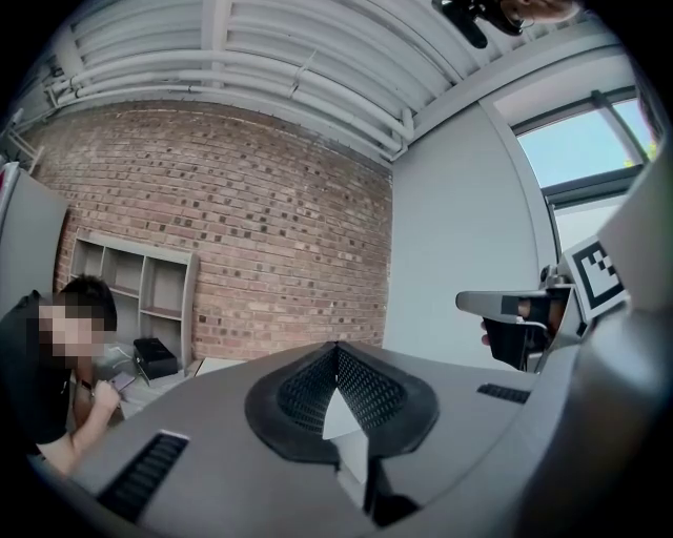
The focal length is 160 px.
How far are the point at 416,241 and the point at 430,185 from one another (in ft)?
1.670

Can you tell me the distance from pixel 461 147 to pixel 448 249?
0.901m

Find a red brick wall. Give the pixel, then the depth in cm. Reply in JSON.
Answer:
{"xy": [243, 243], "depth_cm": 84.1}

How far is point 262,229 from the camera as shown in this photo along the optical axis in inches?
35.27

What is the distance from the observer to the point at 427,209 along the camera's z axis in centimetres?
116.0

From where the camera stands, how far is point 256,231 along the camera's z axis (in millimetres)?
878

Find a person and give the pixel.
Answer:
(47,389)

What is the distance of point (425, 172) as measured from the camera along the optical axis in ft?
3.931

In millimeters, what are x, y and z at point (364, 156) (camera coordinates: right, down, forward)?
(274, -1088, 1349)

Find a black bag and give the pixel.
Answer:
[156,357]

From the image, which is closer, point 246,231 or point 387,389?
point 387,389

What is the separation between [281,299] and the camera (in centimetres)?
92.4

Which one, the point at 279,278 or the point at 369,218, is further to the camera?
the point at 369,218

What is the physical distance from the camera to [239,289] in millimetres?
816

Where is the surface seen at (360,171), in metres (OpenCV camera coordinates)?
(0.217, -0.868, 1.301)

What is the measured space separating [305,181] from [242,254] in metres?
0.667

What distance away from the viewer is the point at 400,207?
1391 mm

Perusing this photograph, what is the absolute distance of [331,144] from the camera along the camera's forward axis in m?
1.185

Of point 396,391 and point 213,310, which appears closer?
point 396,391

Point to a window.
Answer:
(589, 146)

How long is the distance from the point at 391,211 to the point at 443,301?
93.0 centimetres
